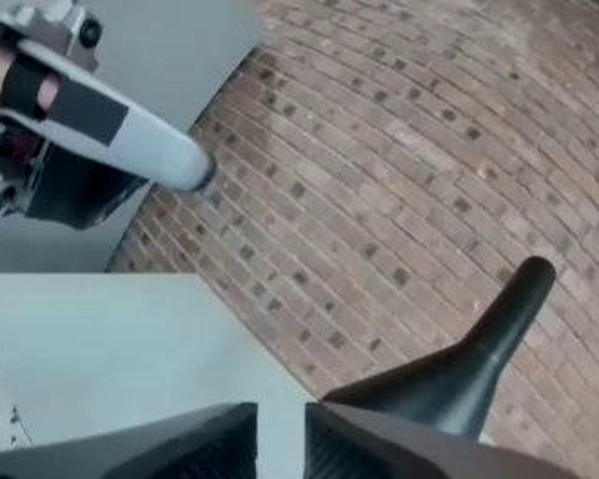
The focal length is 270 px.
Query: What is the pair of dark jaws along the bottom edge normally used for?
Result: Gripping and holding things
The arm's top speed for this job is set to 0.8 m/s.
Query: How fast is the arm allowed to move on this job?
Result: The arm may move at up to 0.8 m/s.
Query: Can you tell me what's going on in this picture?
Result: A gripper's camera looks over a pale surface and a patterned brick area, with a black funnel-shaped object at the lower right and a white and black device at the upper left.
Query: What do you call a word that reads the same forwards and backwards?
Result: A palindrome
Query: I need to know which of point (86,316) and the point at (463,358) is farther from the camera.
Result: Point (86,316).
Query: how far away is the point at (463,358) from point (278,403)
Result: Approximately 51.4 cm.
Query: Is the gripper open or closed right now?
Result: Slightly open
